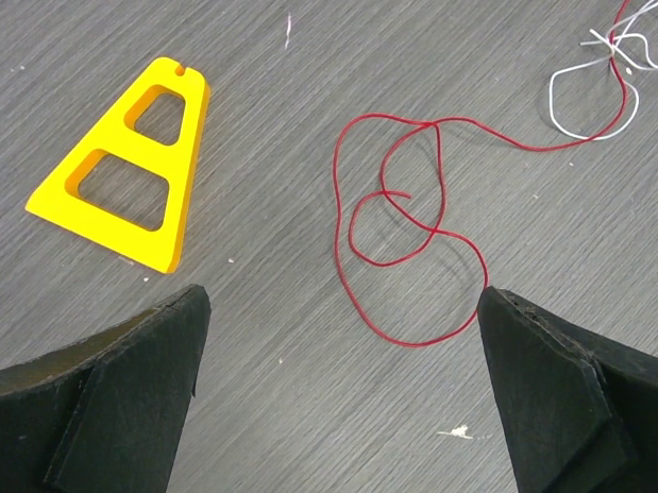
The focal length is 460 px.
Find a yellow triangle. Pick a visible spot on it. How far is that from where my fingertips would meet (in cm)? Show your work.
Where the fingertips would meet: at (349, 295), depth ≈ 14.9 cm
Yellow triangle: at (56, 205), depth ≈ 28.0 cm
Forward = object depth - fingertip depth = 28.0 - 14.9 = 13.1 cm
Right of the fingertips ≈ -18.3 cm
Down from the fingertips ≈ -3.9 cm
Straight-line distance = sqrt(forward^2 + right^2 + down^2) = sqrt(13.1^2 + (-18.3)^2 + (-3.9)^2) = 22.8 cm
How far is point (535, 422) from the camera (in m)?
0.106
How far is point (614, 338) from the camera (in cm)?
31.2
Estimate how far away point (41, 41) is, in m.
0.300
